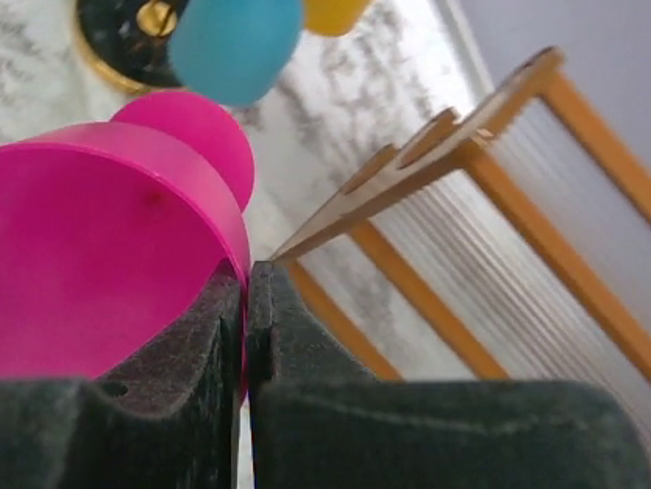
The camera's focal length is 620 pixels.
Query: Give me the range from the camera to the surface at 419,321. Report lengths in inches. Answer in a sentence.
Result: From the viewpoint of this photo, the surface at 419,321 is 25.1 in away.
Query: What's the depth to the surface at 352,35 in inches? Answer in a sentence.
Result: The distance from the camera to the surface at 352,35 is 27.3 in.
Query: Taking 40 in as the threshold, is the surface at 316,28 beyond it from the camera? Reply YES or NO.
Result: NO.
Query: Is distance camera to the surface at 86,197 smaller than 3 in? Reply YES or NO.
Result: NO.
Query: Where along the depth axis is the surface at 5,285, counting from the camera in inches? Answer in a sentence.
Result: The distance between the lens and the surface at 5,285 is 6.2 in.
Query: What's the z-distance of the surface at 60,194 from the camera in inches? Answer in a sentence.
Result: The z-distance from the camera to the surface at 60,194 is 6.2 in.
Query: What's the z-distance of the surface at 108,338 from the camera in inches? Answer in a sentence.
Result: The distance from the camera to the surface at 108,338 is 6.9 in.
